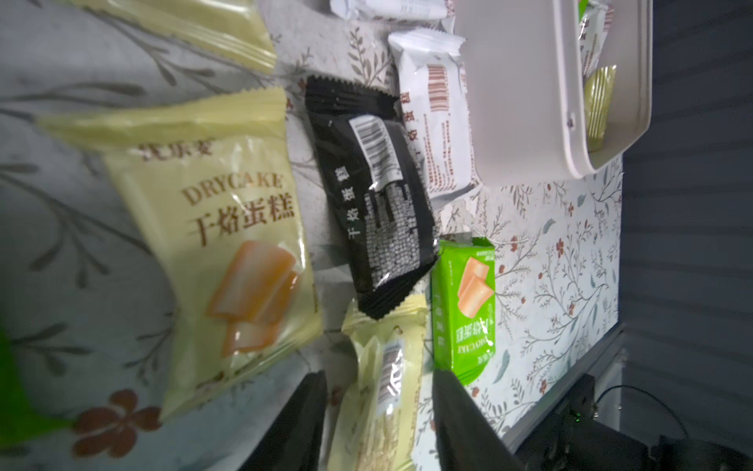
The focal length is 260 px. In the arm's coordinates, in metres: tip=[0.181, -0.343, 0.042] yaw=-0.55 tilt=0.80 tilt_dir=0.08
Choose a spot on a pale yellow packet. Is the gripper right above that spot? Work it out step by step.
Pale yellow packet: pixel (223, 26)
Spot straight below the gripper: (355, 369)
Offset right in the picture ~ -0.045 m
Offset up in the picture ~ 0.105 m
Picture right, in the arm's axes = (cos(yaw), sin(yaw)) = (cos(-0.55), sin(-0.55)) = (0.853, -0.523)
Picture up, in the arm's axes = (-sin(yaw), cos(yaw)) = (0.523, 0.853)
Move = offset right * picture right + offset up * picture up = -0.045 * (0.853, -0.523) + 0.105 * (0.523, 0.853) = (0.017, 0.113) m
New position = tip + move = (0.181, -0.343) + (0.017, 0.113) = (0.198, -0.230) m
Length of the move = sqrt(0.017**2 + 0.113**2) = 0.114 m
Lined up (within 0.02 m)? 0.114 >= 0.02, so no
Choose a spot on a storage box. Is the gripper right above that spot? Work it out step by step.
Storage box: pixel (521, 51)
Spot straight below the gripper: (355, 369)
Offset right in the picture ~ 0.082 m
Offset up in the picture ~ 0.135 m
Picture right, in the arm's axes = (cos(yaw), sin(yaw)) = (cos(-0.55), sin(-0.55)) = (0.853, -0.523)
Picture up, in the arm's axes = (-sin(yaw), cos(yaw)) = (0.523, 0.853)
Move = offset right * picture right + offset up * picture up = 0.082 * (0.853, -0.523) + 0.135 * (0.523, 0.853) = (0.141, 0.072) m
New position = tip + move = (0.181, -0.343) + (0.141, 0.072) = (0.322, -0.271) m
Length of the move = sqrt(0.141**2 + 0.072**2) = 0.158 m
Lined up (within 0.02 m)? 0.158 >= 0.02, so no
